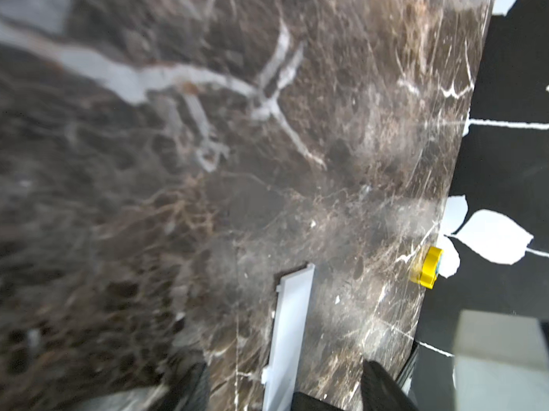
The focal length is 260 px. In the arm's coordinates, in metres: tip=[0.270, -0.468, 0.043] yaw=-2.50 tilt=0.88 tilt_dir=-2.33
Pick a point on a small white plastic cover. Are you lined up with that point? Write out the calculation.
Small white plastic cover: pixel (294, 289)
Going straight down, the gripper lands at: (239, 342)
Offset right in the picture ~ 0.034 m
Offset up in the picture ~ 0.008 m
Picture right, in the arm's axes = (cos(yaw), sin(yaw)) = (cos(-2.50), sin(-2.50)) = (-0.801, -0.598)
Picture up, in the arm's axes = (-sin(yaw), cos(yaw)) = (0.598, -0.801)
Move = offset right * picture right + offset up * picture up = 0.034 * (-0.801, -0.598) + 0.008 * (0.598, -0.801) = (-0.022, -0.027) m
Target = tip + move = (0.270, -0.468) + (-0.022, -0.027) = (0.248, -0.495) m
Distance to move = sqrt((-0.022)**2 + (-0.027)**2) = 0.035 m
Lined up (within 0.02 m)? 0.035 >= 0.02, so no
